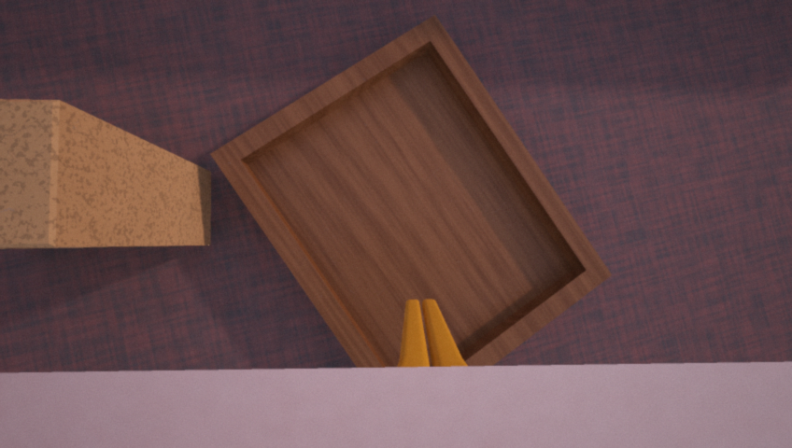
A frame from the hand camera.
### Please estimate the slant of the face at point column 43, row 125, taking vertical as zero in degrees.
90°

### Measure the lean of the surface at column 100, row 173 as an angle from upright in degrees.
0°

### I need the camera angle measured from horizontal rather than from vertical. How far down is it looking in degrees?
84°

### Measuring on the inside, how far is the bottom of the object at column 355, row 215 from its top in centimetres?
0.9 centimetres

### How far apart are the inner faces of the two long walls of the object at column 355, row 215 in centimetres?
9.3 centimetres

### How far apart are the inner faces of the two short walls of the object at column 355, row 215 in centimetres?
11.8 centimetres

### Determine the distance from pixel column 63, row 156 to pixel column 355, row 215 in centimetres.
9.5 centimetres

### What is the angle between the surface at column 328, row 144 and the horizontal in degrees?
0°

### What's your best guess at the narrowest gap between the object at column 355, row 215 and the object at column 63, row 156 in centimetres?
0.7 centimetres

